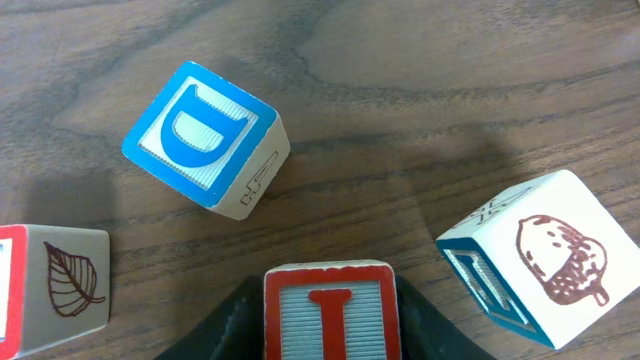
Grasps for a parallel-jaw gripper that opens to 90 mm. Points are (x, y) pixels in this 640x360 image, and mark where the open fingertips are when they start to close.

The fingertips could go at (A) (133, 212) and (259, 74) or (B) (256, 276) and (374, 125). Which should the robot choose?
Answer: A

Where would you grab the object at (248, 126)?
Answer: [[156, 246], [263, 64]]

